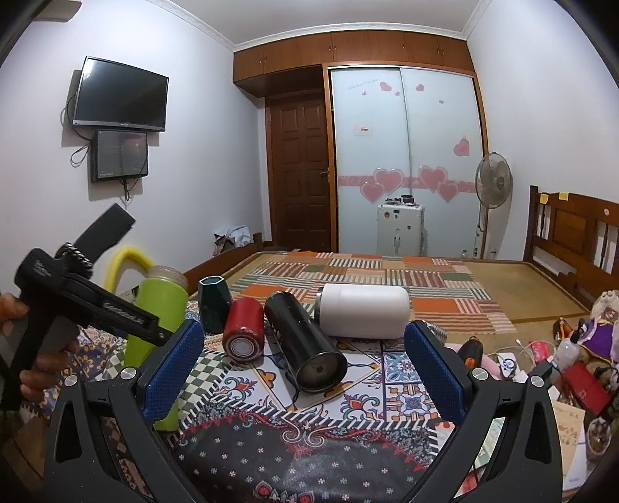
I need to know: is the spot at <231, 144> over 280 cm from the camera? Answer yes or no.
no

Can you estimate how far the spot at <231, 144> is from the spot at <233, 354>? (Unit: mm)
2382 mm

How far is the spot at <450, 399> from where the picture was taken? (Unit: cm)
6.2 cm

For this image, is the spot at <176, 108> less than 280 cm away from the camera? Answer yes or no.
yes

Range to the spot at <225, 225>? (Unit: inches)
88.2 in

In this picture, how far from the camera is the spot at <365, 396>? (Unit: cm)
23.8 cm

